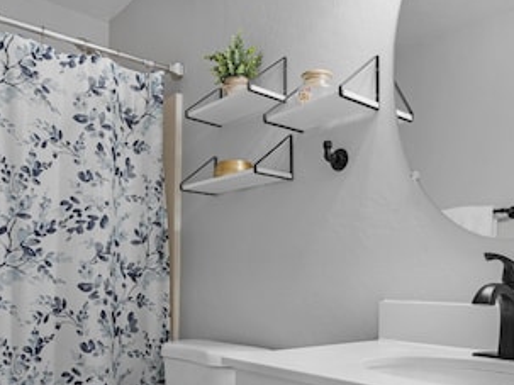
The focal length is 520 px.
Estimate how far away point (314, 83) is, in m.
1.423
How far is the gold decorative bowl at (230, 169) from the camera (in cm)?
169.2
